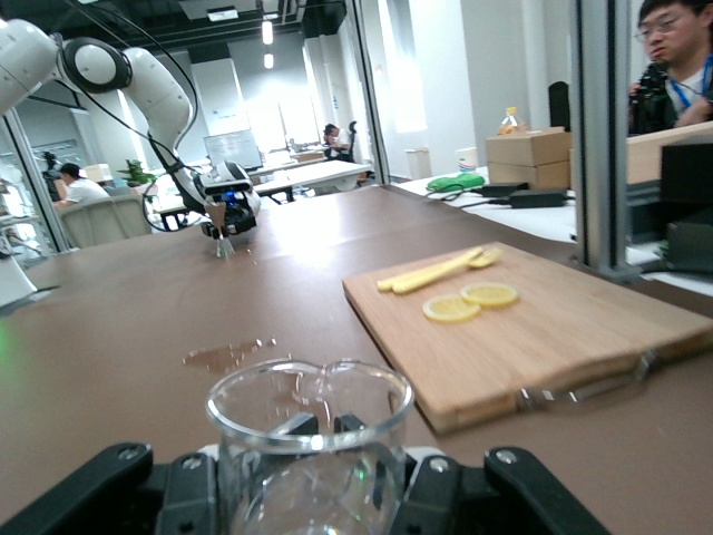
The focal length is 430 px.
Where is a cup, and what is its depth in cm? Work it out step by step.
Location: (313, 457)
Edge pixels: (220, 447), (402, 447)
Apparent span = 402 - 220 = 182 px
True span: about 4.6 cm
Distance from the camera = focal length * true span / apparent span = 430 * 4.6 / 182 = 10.9 cm
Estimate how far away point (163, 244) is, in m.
1.27
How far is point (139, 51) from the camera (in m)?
0.96
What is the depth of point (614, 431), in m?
0.27
